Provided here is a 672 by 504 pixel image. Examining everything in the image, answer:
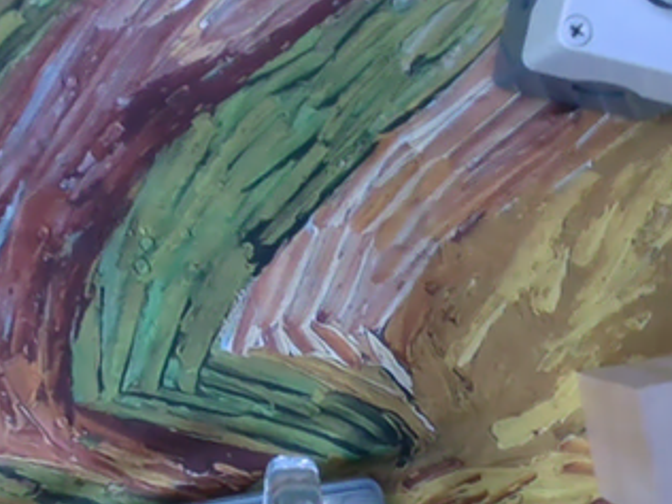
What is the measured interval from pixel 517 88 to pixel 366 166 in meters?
0.079

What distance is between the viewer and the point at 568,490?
17.63 inches

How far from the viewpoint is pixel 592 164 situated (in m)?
0.453

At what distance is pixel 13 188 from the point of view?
16.24 inches

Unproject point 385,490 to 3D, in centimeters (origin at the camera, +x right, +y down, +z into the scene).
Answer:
(2.2, 10.8, 43.4)

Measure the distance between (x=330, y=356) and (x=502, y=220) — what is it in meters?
0.101

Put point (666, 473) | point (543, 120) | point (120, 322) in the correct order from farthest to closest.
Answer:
1. point (543, 120)
2. point (120, 322)
3. point (666, 473)

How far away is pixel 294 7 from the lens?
43.3 centimetres

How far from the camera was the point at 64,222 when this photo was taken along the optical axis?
1.364ft

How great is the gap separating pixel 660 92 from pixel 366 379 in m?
0.173

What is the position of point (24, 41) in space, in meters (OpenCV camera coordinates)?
(-0.136, -0.092, 0.414)

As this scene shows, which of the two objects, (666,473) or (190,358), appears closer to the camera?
(666,473)

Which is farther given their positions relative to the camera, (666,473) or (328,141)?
(328,141)

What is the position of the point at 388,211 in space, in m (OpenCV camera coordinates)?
(0.024, -0.018, 0.437)

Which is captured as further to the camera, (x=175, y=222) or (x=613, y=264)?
(x=613, y=264)

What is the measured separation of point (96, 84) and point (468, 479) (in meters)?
0.244

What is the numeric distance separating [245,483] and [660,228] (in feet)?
0.736

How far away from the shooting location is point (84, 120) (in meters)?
0.418

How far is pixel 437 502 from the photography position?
0.438 meters

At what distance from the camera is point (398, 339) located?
43.7 centimetres

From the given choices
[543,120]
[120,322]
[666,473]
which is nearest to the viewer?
[666,473]

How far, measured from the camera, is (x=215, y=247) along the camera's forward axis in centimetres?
42.6

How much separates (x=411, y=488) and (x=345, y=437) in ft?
0.128
